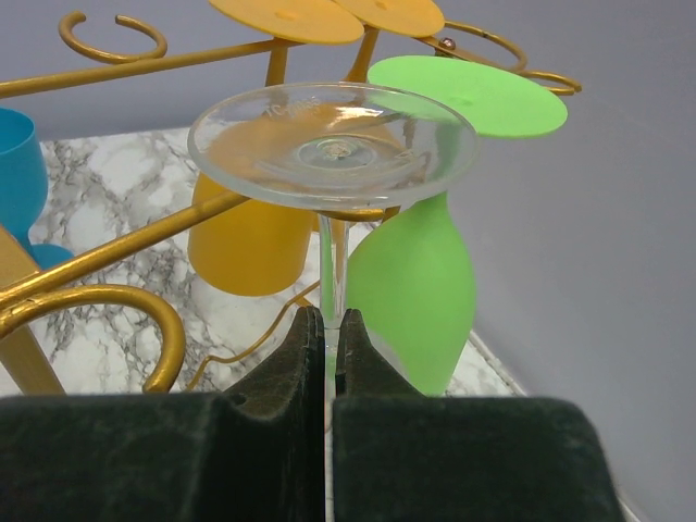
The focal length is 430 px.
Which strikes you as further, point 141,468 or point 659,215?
point 659,215

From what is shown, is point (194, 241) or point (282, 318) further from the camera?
point (282, 318)

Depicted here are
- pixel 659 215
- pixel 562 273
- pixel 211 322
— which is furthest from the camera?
pixel 211 322

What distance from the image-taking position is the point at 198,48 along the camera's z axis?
2.222 feet

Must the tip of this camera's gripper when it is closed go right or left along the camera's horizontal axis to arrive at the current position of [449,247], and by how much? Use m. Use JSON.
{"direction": "right", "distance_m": 0.051}

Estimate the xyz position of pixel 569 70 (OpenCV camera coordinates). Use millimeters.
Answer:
(190, -169, 367)

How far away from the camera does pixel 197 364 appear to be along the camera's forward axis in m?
0.425

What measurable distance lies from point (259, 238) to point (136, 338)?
0.253 m

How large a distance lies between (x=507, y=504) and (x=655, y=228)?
40.2 cm

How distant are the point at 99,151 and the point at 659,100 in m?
0.667

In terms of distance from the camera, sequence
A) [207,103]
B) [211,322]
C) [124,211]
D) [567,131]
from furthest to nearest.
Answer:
[207,103] → [124,211] → [211,322] → [567,131]

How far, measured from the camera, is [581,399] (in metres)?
0.451

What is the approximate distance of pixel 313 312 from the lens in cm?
13.6

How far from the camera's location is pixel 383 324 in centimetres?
20.3

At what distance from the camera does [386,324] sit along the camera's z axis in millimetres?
202

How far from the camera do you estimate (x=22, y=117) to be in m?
0.373

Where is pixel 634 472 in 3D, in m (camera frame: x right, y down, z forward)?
(0.285, 0.210, 0.424)

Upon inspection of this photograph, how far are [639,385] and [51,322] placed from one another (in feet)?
1.876

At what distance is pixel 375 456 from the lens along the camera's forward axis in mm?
30

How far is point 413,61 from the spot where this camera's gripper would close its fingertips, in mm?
113

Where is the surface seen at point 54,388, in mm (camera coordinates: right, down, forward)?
(-99, 42, 141)

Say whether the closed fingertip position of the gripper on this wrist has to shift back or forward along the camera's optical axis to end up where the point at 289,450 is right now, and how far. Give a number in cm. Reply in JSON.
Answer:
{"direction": "back", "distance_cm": 9.6}

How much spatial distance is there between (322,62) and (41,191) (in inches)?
17.29

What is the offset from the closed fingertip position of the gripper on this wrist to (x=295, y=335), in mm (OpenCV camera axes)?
(-9, 0, -35)

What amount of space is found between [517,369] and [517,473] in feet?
1.726

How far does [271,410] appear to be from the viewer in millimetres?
65

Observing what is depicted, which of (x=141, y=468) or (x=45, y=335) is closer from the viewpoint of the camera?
(x=141, y=468)
